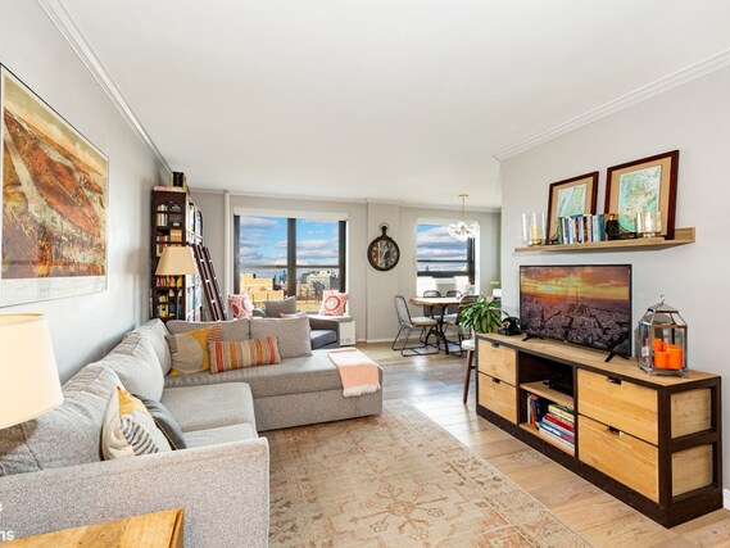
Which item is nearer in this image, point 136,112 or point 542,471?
point 542,471

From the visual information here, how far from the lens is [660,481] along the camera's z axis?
1.91 m

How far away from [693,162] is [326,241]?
5045 millimetres

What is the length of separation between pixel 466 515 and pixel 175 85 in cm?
306

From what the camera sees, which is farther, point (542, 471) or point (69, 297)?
point (542, 471)

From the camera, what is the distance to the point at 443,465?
248cm

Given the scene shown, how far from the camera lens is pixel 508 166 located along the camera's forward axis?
146 inches

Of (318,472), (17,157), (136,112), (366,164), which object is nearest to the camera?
(17,157)

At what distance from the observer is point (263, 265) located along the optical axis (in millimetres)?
6224

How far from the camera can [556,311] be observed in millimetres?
2838

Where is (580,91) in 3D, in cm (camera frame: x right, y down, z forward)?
(140, -118, 247)

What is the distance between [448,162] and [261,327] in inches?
103

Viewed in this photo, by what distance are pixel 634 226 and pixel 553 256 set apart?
70 centimetres

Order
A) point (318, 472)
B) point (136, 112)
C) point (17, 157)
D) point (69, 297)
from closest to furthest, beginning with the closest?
point (17, 157), point (69, 297), point (318, 472), point (136, 112)

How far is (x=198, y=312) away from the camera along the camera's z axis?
4.66m

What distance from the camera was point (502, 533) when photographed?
6.08 ft

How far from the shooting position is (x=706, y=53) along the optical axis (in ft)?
6.58

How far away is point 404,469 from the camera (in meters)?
2.44

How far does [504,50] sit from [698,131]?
1.24 m

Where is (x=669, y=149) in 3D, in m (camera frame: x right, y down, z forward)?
(1.86, -0.76, 2.32)

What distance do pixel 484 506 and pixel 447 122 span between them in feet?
8.64

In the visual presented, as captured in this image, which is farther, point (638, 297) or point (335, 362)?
point (335, 362)

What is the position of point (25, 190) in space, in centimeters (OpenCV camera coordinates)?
(-136, -33, 154)
